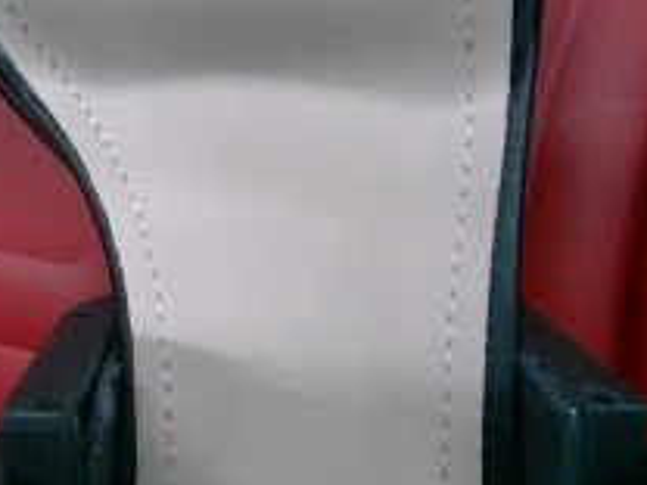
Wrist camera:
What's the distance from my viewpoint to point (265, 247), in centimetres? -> 7.4 cm
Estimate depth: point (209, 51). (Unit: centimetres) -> 7.0 cm
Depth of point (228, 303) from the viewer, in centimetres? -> 7.3 cm
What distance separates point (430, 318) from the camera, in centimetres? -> 7.6 cm
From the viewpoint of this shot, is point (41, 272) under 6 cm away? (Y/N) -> N
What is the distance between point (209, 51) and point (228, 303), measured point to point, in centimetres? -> 2.7 cm
